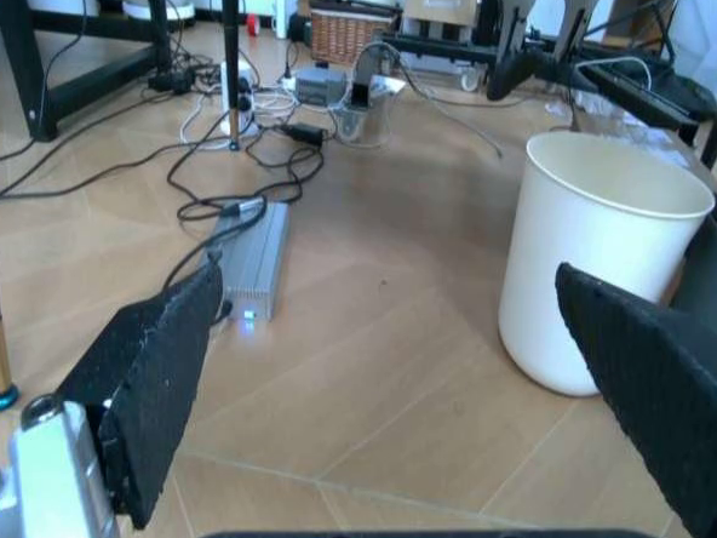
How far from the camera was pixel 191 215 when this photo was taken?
89.4cm

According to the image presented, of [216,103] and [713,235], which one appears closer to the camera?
[713,235]

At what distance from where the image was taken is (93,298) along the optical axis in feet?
2.220

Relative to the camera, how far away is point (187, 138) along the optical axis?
119.9cm

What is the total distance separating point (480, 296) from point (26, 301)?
822 millimetres

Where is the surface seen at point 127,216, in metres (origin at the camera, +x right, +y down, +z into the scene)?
(-0.523, -0.090, 0.869)

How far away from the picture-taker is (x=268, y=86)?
1.630 m

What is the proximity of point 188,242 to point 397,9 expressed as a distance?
1.604 meters

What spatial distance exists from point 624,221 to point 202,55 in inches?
78.80

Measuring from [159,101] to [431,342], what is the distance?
1277 mm

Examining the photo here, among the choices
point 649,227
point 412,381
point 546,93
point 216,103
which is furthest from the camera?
point 546,93

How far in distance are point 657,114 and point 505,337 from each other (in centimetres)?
104.0

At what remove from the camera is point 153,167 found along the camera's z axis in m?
1.047

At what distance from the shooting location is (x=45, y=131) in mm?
1086

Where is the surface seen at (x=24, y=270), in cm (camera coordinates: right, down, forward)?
(-62.7, 0.3, 71.1)

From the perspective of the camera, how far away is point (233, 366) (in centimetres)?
59.7

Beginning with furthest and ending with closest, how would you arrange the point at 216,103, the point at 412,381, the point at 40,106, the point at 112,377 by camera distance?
the point at 216,103
the point at 40,106
the point at 412,381
the point at 112,377

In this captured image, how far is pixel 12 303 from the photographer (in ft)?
2.131

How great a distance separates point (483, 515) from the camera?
0.475m

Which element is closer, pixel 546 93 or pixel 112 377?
pixel 112 377

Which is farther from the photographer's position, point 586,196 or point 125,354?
point 586,196

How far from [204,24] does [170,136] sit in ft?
5.553

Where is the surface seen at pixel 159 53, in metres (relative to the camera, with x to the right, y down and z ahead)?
(-0.862, -0.699, 1.660)
